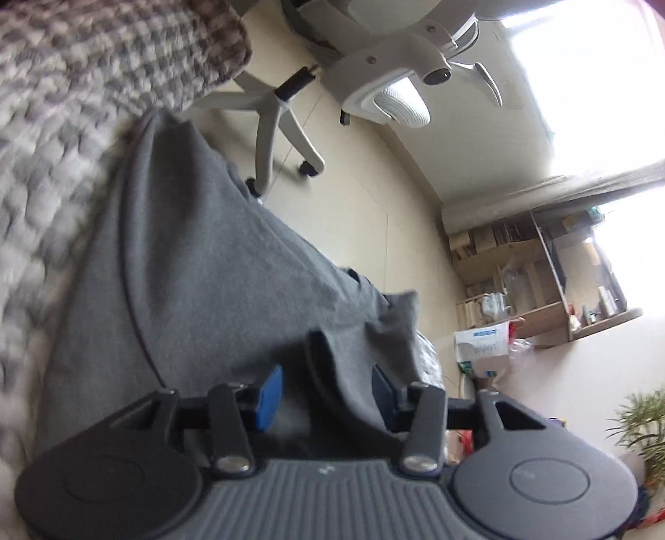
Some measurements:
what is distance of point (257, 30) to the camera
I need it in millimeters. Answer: 1271 mm.
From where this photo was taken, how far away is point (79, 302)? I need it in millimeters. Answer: 107 mm from the camera.
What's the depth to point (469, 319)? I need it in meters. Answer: About 1.906 m.
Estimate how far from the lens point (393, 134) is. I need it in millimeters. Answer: That's 1992 mm.
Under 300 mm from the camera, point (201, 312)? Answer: yep
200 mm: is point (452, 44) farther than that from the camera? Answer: yep
